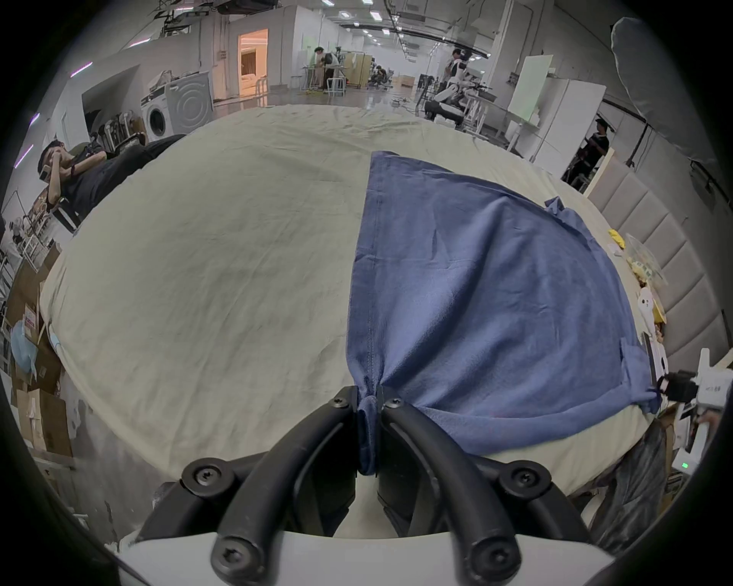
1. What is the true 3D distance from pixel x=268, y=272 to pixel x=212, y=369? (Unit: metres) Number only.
0.102
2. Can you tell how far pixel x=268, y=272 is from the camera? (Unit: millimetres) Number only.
194
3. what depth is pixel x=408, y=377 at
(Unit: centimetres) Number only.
14.9
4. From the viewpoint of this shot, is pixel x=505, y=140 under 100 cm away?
no
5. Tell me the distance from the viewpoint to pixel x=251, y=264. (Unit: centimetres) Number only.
19.7
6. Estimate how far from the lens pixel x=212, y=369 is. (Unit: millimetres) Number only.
138
